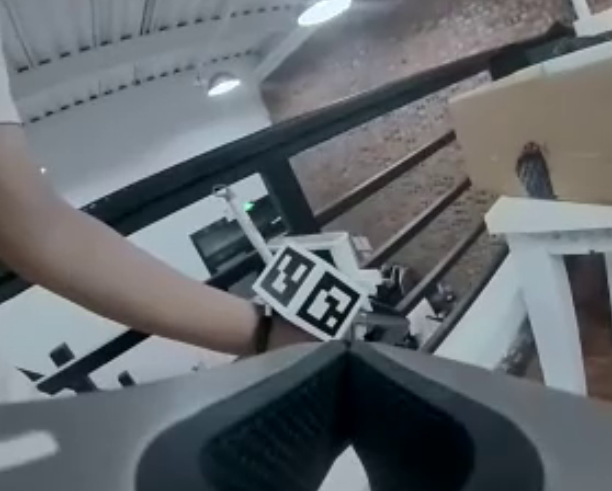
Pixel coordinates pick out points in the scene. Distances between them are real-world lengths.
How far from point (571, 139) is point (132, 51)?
156.59 inches

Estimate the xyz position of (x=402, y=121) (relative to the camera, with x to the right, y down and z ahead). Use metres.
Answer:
(1.037, -1.336, 3.316)

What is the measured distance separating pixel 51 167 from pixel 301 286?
4573 millimetres

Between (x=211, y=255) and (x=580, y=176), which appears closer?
(x=580, y=176)

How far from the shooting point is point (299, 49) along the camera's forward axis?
4056mm

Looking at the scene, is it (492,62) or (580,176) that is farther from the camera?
(492,62)

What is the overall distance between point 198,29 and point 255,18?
0.692 m

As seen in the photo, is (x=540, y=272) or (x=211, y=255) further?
(x=211, y=255)

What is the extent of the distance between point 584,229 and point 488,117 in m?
0.163

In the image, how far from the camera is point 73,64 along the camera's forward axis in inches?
108.08

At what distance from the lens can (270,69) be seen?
4.507 m

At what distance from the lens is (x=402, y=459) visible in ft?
0.283

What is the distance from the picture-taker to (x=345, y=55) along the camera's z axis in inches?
138.68

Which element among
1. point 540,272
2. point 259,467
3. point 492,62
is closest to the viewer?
point 259,467

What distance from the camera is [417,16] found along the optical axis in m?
2.614

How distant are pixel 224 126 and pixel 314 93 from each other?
1.410 meters

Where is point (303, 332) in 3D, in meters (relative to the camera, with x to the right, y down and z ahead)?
(-0.003, 0.081, 0.312)

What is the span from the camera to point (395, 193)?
3708 mm

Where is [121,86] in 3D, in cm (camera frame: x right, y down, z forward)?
(-245.2, -195.6, 378.1)

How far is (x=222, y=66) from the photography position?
14.683ft

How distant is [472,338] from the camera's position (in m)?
1.006

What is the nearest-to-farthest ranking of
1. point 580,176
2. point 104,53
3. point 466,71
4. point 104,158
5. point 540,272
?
point 580,176, point 540,272, point 466,71, point 104,53, point 104,158

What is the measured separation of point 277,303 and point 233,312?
0.184 feet
